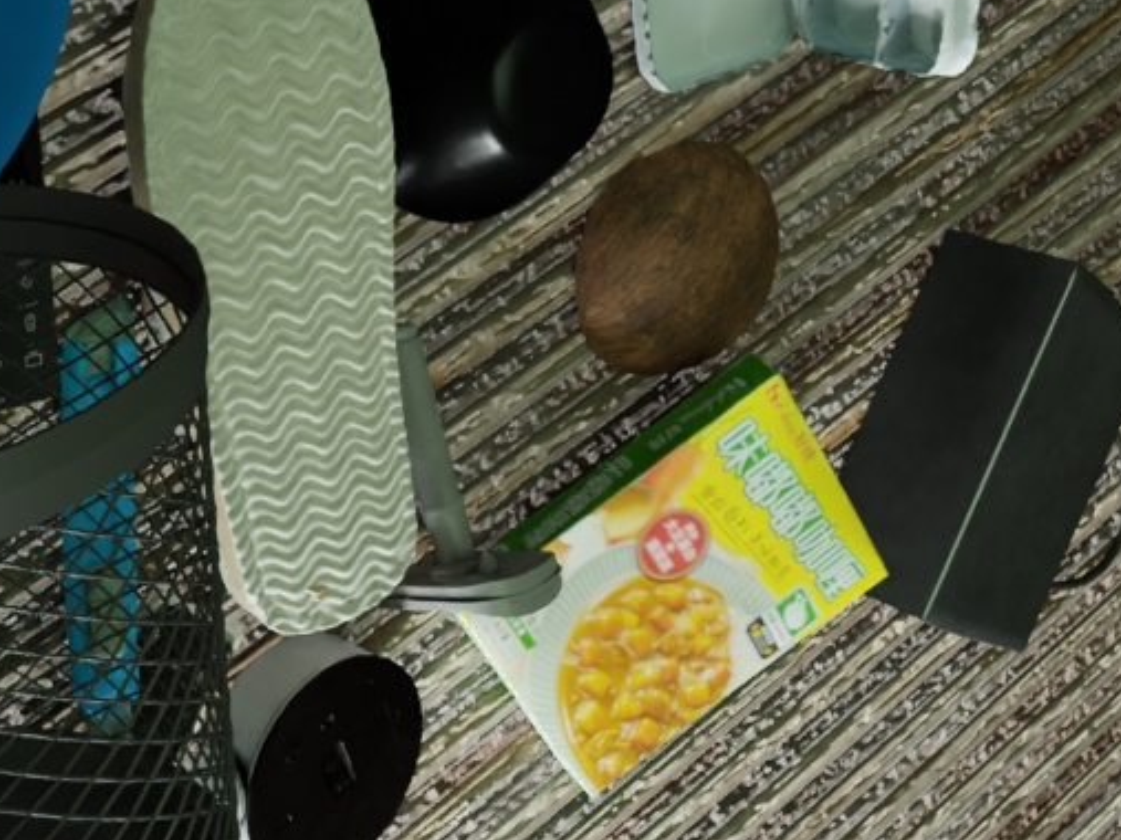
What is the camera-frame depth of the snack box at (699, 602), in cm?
87.2
